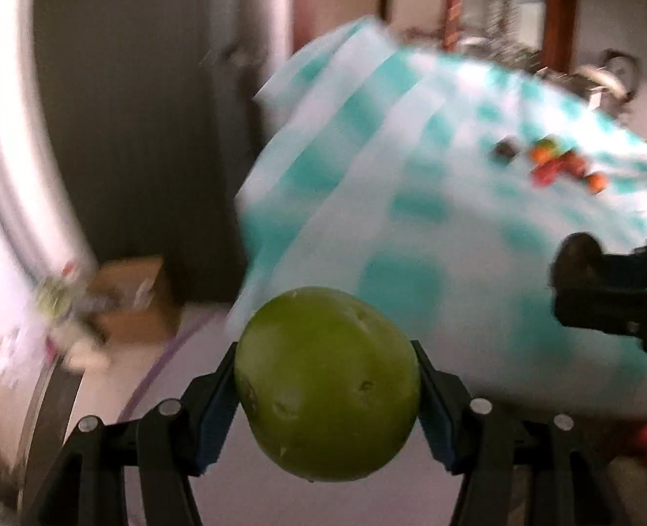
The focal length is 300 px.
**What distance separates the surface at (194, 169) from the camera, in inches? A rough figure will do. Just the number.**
29

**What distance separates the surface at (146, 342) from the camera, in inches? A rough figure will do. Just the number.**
35

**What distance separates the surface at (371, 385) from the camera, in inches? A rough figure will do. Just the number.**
3

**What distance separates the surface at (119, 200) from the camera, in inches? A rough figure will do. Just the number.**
29

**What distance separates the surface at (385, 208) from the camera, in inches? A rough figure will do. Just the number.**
11

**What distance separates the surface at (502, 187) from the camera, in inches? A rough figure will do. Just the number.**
13

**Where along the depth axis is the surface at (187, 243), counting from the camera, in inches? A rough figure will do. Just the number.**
35

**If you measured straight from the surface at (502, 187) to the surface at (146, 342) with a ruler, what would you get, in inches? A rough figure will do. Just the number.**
43

